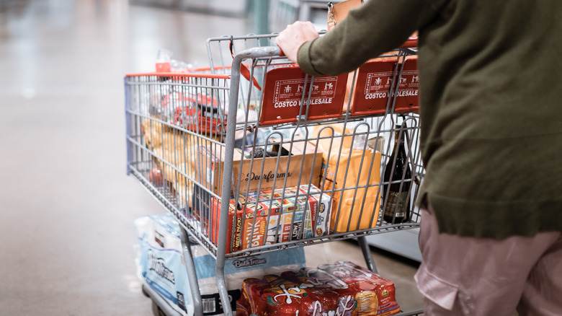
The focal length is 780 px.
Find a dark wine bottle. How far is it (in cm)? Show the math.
Location: (397, 182)
Endpoints: (395, 223), (400, 125)
Span in pixels = √((400 - 395)² + (223 - 125)²) = 98 px
Real span ≈ 29.5 cm
Distance from the camera = focal length · real span / span in pixels = 780 · 29.5 / 98 = 234.8 cm
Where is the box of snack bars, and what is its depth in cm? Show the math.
Location: (318, 209)
Endpoints: (312, 185), (324, 235)
Span in pixels = √((324 - 312)² + (235 - 185)²) = 51 px
Real span ≈ 14.5 cm
Distance from the camera = focal length · real span / span in pixels = 780 · 14.5 / 51 = 221.8 cm
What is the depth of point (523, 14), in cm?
159.9
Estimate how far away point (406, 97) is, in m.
2.184
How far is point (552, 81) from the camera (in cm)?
163.0
